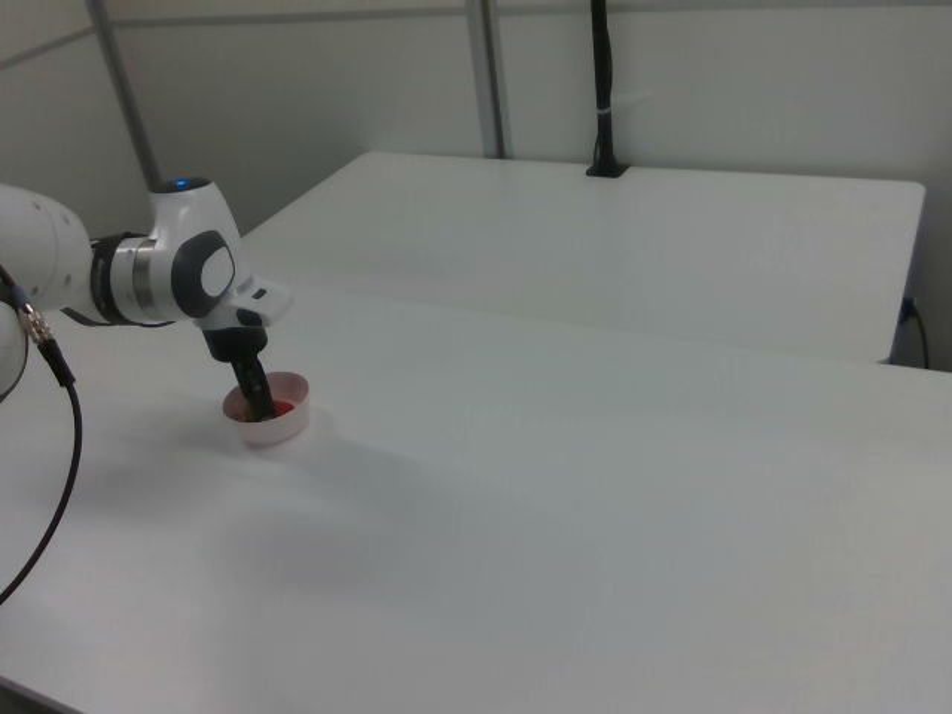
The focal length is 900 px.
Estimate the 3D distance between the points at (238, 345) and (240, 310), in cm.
6.4
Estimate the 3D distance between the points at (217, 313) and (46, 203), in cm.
34.1
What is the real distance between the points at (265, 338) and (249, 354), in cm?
3.4
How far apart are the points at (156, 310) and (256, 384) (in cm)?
19.1
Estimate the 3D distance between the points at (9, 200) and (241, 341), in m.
0.436
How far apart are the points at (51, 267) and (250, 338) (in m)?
0.400
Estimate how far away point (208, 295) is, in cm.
101.2
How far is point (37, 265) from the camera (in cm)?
74.2
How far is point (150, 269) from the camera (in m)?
0.981
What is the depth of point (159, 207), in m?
1.025
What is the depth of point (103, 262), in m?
0.997
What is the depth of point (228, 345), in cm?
114.0
